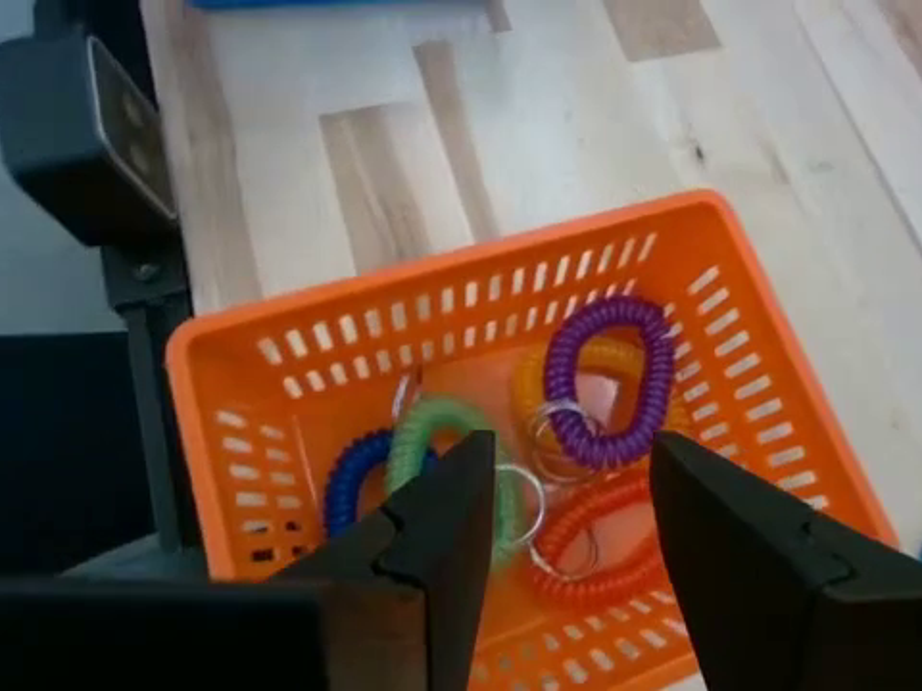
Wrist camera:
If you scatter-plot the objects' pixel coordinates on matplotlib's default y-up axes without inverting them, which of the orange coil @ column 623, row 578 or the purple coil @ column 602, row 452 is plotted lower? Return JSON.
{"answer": "the purple coil"}

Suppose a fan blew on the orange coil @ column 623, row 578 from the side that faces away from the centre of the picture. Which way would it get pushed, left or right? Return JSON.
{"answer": "left"}

